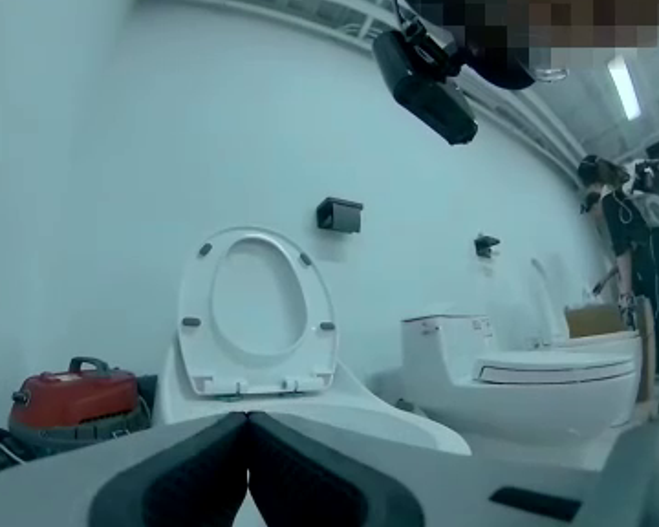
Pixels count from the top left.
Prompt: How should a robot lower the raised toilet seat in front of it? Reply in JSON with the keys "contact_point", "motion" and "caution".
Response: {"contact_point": "upper edge of the raised seat", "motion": "tip it forward and guide it down slowly", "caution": "do not let it drop or force the hinges"}

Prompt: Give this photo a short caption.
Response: Toilets along a white wall

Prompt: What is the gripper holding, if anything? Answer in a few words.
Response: Nothing, as far as visible

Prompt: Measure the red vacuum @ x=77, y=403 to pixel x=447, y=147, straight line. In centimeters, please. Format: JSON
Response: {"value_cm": 235.0}

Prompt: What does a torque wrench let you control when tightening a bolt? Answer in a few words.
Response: How tightly it is turned

